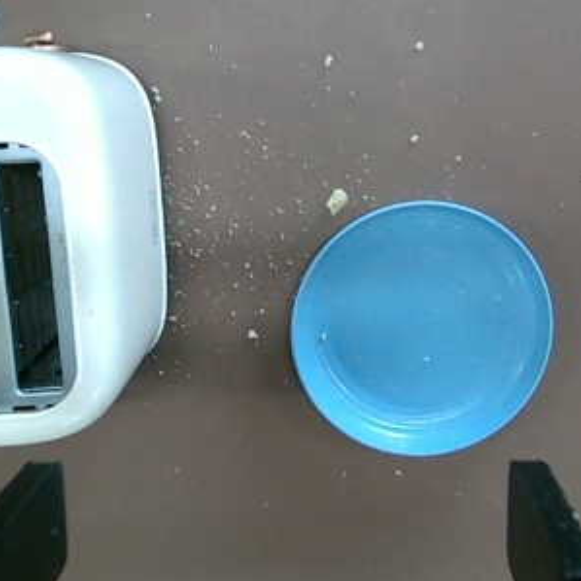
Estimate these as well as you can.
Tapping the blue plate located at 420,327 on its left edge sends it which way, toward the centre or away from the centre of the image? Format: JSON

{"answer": "away from the centre"}

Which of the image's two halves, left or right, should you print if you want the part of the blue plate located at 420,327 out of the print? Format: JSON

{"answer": "left"}

